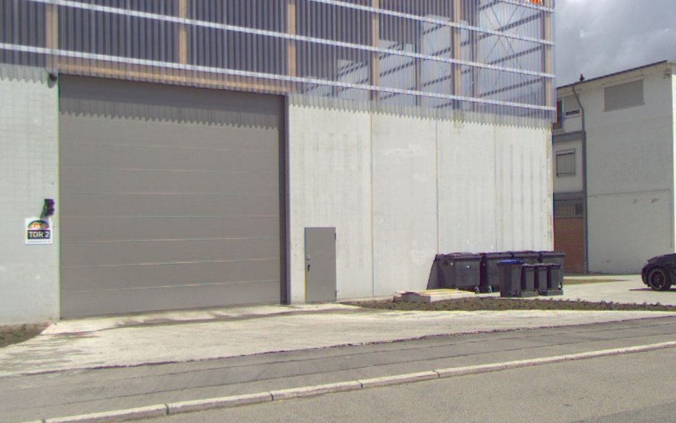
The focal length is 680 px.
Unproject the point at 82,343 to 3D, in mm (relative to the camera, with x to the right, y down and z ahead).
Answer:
(-4036, 2005, 10798)

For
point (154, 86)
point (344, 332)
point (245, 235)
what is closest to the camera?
point (344, 332)

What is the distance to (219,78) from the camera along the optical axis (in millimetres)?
19090

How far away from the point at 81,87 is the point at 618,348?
565 inches

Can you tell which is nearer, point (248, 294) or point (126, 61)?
point (126, 61)

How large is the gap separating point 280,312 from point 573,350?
951 centimetres

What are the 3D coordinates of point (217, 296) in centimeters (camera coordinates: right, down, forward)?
(-343, 233, 1928)

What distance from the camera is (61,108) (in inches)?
684

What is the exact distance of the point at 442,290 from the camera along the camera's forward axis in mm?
20341

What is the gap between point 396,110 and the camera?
2208cm

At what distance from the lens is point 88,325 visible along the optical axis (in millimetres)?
15517

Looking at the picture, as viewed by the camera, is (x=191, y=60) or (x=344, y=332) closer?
(x=344, y=332)

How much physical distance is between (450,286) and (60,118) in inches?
465

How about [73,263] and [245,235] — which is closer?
[73,263]

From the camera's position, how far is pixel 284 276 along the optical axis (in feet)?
66.1

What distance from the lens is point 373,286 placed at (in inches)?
845

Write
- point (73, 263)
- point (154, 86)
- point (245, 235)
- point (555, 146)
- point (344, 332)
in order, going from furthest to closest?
point (555, 146)
point (245, 235)
point (154, 86)
point (73, 263)
point (344, 332)

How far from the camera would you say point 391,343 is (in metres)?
9.07

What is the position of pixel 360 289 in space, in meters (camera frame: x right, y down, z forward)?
(0.71, 2.37, 21.28)

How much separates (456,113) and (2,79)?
45.7 feet

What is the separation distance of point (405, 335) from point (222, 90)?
11.9 metres

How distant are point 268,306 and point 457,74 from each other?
10370 millimetres

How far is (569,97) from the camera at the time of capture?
36.3 metres
